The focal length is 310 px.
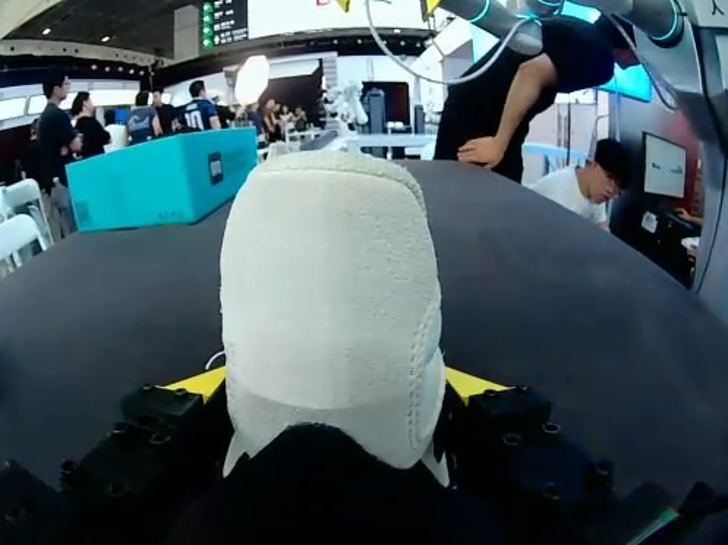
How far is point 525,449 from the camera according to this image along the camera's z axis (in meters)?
0.058

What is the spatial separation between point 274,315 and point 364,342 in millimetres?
22

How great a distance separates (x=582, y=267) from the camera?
0.911 feet

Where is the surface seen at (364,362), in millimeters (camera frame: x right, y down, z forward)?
(0, 21, 69)

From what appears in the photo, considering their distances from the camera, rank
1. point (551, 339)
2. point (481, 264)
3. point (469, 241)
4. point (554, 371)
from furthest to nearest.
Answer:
point (469, 241)
point (481, 264)
point (551, 339)
point (554, 371)

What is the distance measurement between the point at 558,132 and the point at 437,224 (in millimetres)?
3640

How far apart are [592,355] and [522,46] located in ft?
2.553

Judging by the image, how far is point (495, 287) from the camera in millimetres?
249

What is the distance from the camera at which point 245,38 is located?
4757 mm

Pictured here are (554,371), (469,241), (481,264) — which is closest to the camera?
(554,371)

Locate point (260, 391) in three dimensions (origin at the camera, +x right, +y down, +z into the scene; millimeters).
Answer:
(-26, 31, 71)

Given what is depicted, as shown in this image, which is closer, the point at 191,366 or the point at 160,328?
the point at 191,366

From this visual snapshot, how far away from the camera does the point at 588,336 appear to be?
0.597 ft

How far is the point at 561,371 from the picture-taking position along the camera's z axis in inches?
6.18

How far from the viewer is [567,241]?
346 millimetres

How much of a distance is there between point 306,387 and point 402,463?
0.033 metres

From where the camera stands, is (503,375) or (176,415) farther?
(503,375)

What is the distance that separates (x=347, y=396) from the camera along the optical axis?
0.224 feet

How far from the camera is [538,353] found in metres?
0.174

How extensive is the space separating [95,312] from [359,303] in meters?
0.274

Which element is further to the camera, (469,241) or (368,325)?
(469,241)

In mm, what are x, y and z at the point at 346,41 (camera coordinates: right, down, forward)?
(-270, -4899, 5275)

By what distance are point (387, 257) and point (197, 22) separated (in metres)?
7.927
